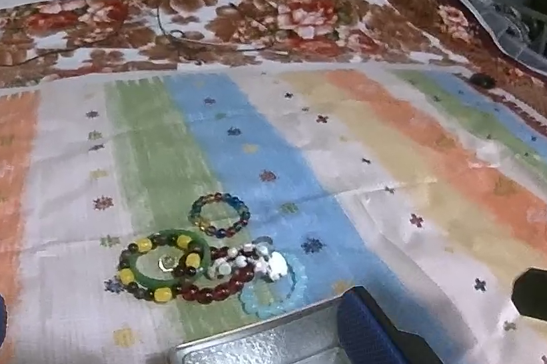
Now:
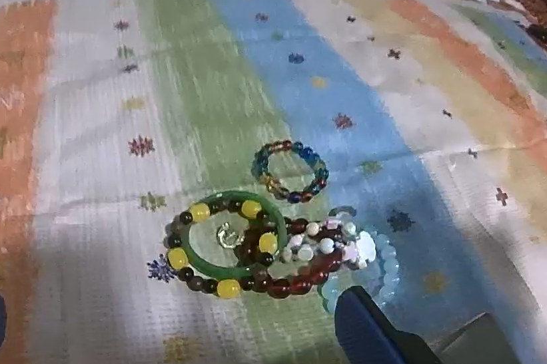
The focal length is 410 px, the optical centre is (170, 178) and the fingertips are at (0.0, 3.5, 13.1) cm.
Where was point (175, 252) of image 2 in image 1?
[124, 272]
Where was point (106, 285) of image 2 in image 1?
[72, 296]
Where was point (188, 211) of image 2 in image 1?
[135, 243]
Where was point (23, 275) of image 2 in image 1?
[10, 292]
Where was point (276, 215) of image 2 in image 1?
[202, 244]
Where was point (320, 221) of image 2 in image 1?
[239, 246]
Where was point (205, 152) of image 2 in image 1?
[152, 206]
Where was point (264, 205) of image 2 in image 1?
[194, 238]
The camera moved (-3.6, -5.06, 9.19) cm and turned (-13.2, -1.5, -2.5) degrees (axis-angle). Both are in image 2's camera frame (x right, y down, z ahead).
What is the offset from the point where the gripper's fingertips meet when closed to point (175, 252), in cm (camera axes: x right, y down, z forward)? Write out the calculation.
Match in image 1: (124, 272)
Lens distortion: small
Corrected for the turn = (124, 272) rotated by (13.2, 1.5, 2.5) degrees = (134, 174)
Disparity in y = 174 − 252 = -78 px
Pixels from centre = 174 − 178 = -4 px
Depth = (focal length × move down − pixels from centre × move ahead) / disparity = (410 × (-5.06) − (-4) × 9.19) / (-78) = (-2074.6 − (-36.76)) / (-78) = -2037.84 / (-78) = 26.1 cm
Right of the camera = (x − centre x) × depth / focal length = (175 − 170) × 26.1 / 410 = 0.3 cm
Down from the camera = (y − centre y) × depth / focal length = (252 − 178) × 26.1 / 410 = 4.7 cm
From the fingertips = (right, down, depth) − fingertips = (0.3, 4.7, 26.1) − (0.0, 3.5, 13.1) = (0.3, 1.2, 13.0) cm
Between the fingers? no
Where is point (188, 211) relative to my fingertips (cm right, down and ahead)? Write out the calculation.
Match in image 1: (135, 243)
Lens distortion: small
Corrected for the turn = (135, 243) rotated by (13.2, 1.5, 2.5) degrees = (145, 147)
Disparity in y = 147 − 211 = -64 px
Pixels from centre = 147 − 178 = -31 px
Depth = (focal length × move down − pixels from centre × move ahead) / disparity = (410 × (-5.06) − (-31) × 9.19) / (-64) = (-2074.6 − (-284.89)) / (-64) = -1789.71 / (-64) = 28.0 cm
Right of the camera = (x − centre x) × depth / focal length = (188 − 170) × 28.0 / 410 = 1.2 cm
Down from the camera = (y − centre y) × depth / focal length = (211 − 178) × 28.0 / 410 = 2.3 cm
From the fingertips = (right, down, depth) − fingertips = (1.2, 2.3, 28.0) − (0.0, 3.5, 13.1) = (1.2, -1.2, 14.9) cm
Between the fingers? no
